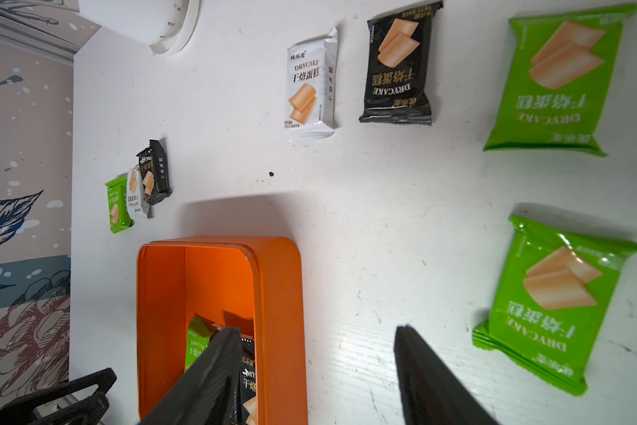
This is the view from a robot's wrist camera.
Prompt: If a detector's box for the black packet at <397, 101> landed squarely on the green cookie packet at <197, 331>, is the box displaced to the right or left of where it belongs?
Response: left

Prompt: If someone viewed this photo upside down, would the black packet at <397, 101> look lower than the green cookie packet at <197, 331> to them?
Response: yes

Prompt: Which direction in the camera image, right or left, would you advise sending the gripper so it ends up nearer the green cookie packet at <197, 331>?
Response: left

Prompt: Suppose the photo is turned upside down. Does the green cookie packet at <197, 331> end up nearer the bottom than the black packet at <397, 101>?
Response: no

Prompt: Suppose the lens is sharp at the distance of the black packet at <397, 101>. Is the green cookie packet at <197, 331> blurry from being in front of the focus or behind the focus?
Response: behind the focus

